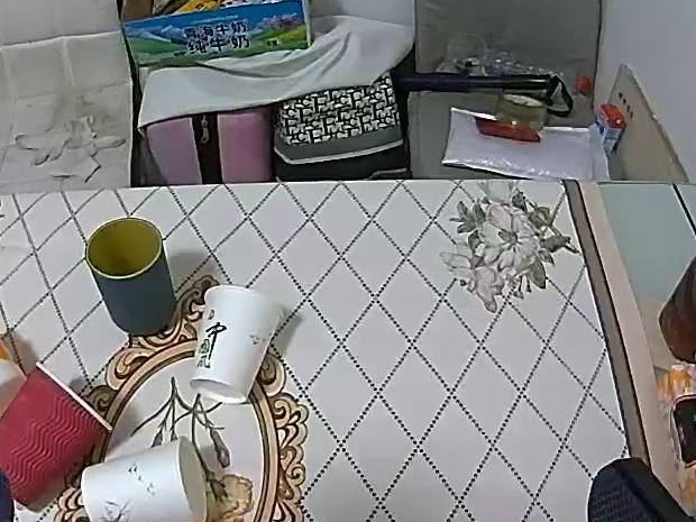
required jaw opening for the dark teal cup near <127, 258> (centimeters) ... 6.5
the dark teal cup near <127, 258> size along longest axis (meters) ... 0.114
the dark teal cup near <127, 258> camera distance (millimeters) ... 630
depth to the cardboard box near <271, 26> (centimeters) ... 117.5
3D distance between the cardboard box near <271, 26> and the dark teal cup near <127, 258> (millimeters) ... 693
